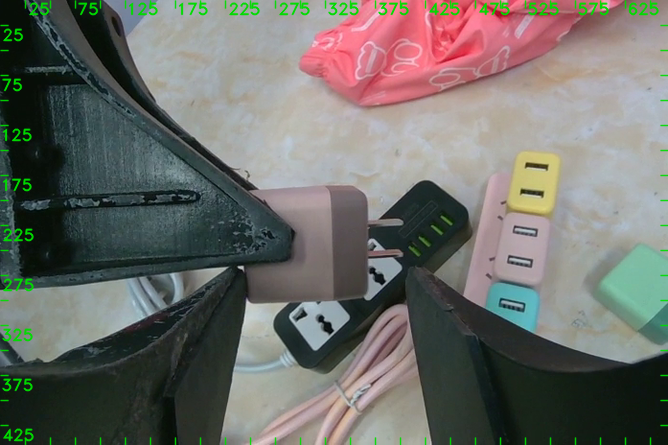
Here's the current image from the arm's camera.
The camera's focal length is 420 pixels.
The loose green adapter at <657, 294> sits 9.2 inches from the camera.
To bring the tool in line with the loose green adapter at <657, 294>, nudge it right.
